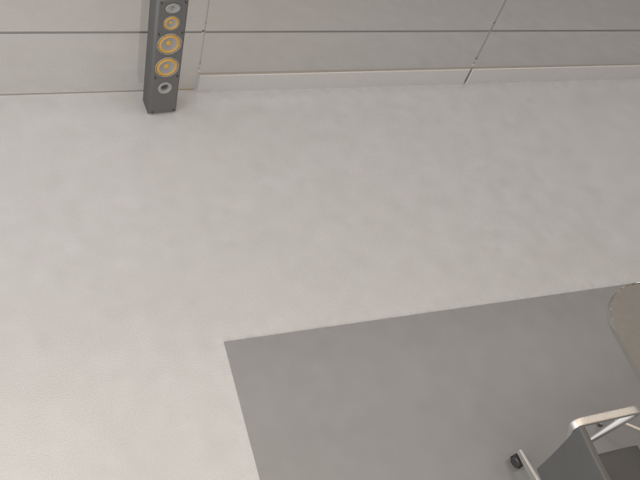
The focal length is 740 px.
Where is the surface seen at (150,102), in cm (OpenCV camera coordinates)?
(-88, -71, 377)

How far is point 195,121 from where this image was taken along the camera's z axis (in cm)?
388

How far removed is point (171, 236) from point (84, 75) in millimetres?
1043

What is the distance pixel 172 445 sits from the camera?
276 centimetres

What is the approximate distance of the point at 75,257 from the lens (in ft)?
10.4

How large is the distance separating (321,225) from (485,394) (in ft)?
3.62

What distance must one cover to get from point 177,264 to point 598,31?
10.1 feet

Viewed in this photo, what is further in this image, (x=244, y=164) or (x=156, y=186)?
(x=244, y=164)

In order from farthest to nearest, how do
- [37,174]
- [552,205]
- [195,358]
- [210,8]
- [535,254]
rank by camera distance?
[552,205], [535,254], [210,8], [37,174], [195,358]

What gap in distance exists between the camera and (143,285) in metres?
3.17

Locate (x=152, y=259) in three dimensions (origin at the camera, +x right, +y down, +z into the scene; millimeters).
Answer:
(-755, 89, 3268)

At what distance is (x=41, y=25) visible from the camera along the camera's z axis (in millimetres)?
3423

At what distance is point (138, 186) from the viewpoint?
11.5 feet

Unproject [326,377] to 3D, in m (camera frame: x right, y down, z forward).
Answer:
(0.03, 0.58, 3.11)

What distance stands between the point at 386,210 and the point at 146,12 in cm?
155

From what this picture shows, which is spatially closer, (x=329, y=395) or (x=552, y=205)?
(x=329, y=395)

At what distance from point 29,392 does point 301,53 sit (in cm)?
230

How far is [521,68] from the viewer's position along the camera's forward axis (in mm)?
4713

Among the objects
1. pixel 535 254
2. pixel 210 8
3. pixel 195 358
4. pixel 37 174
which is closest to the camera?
pixel 195 358

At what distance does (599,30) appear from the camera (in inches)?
184

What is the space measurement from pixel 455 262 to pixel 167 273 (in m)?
1.43

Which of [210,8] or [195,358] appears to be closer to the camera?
[195,358]

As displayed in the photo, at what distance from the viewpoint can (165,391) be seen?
289 centimetres
